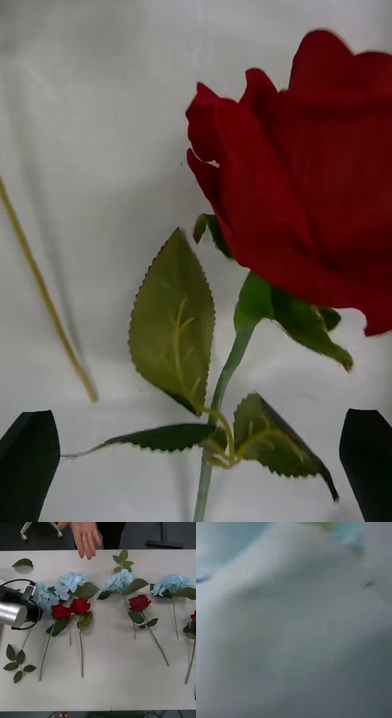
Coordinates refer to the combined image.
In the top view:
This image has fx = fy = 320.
**How far from the camera would you say the point at <317, 27> is? Spell it out.**
Eleven centimetres.

**Estimate depth: the point at <113, 356>. Spell it out.**
Fifteen centimetres.

**Please give distance of the point at <113, 356> from the point at <55, 311>. Spell it out.**
Three centimetres.

**Which of the point at <18, 62> and the point at <55, 311> is at the greater distance from the camera?**
The point at <55, 311>.

**Give an estimate of the distance between the point at <18, 62> and the point at <317, 27>. Spell it out.**
Eleven centimetres.

**So how far away from us is the point at <144, 203> in this picture? Spell it out.**
Thirteen centimetres.

